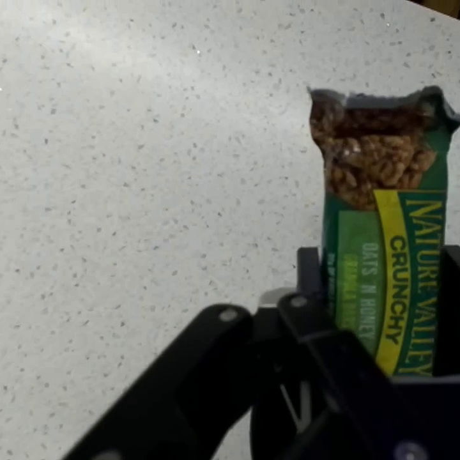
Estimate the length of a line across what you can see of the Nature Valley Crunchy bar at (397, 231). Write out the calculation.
True size ~ 3.8 cm
Edges: (323, 233), (443, 230)
Size in the image = sqrt((443 - 323)**2 + (233 - 230)**2) = 120 px
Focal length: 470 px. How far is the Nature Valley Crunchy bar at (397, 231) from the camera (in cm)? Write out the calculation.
Distance = focal length * true size / size in the image = 470 * 3.8 / 120 = 14.9 cm
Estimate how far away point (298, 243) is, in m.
0.25
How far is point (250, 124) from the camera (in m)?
0.25
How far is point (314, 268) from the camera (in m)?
0.15
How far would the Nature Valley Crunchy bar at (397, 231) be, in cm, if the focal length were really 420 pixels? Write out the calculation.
Distance = focal length * true size / size in the image = 420 * 3.8 / 120 = 13.3 cm
